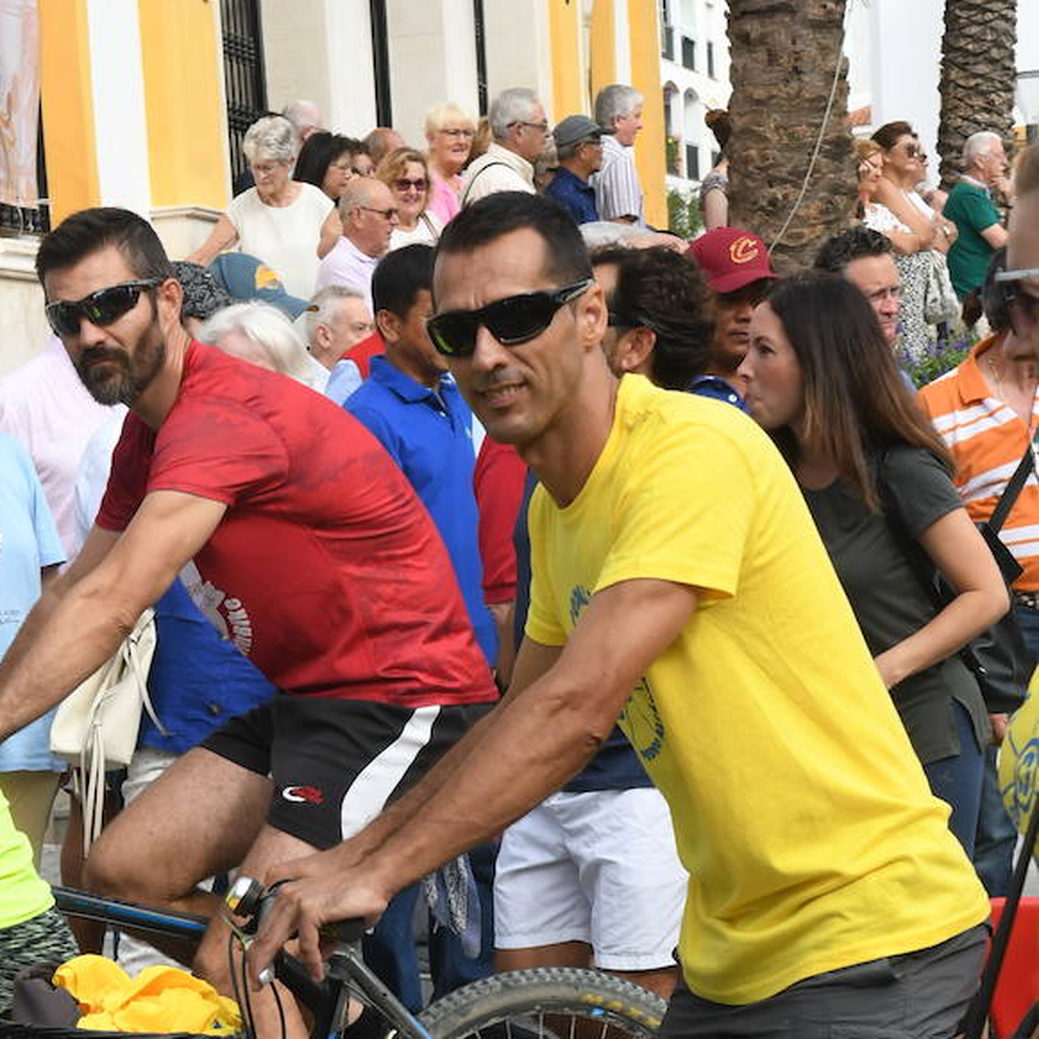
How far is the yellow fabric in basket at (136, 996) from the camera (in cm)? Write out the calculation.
Opposite edges: (54, 985), (227, 997)
True span ≈ 23.3 cm
Apparent span = sqrt((227 - 54)^2 + (997 - 985)^2) = 173 px
Focal length ≈ 6020 px
Depth = focal length * true span / apparent span = 6020 * 23.3 / 173 = 810.8 cm
